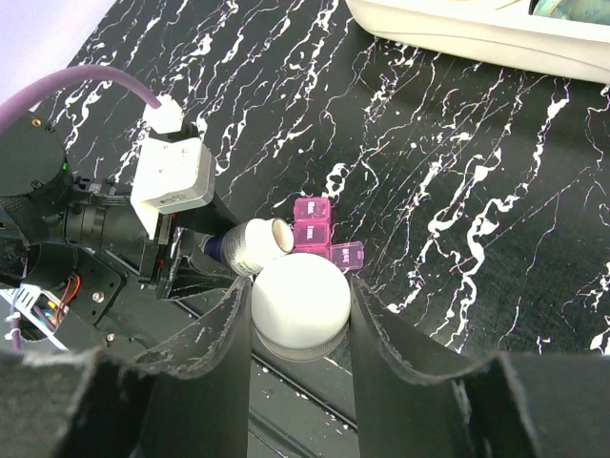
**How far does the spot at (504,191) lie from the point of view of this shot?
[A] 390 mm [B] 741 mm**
[A] 390 mm

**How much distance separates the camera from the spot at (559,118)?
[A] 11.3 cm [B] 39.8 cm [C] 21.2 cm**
[B] 39.8 cm

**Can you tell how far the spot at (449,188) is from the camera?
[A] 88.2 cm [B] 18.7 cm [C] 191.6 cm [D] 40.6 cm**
[D] 40.6 cm

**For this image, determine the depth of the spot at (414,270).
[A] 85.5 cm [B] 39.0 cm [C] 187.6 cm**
[B] 39.0 cm

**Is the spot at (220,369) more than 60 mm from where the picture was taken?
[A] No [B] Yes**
[B] Yes

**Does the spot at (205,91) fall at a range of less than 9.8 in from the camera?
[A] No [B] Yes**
[A] No

